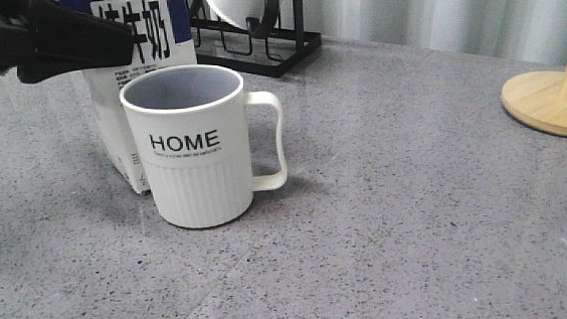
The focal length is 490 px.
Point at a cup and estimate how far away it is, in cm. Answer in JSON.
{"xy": [185, 110], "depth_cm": 29.9}
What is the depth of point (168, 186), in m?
0.34
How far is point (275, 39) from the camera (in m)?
0.69
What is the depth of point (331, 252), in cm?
35.0
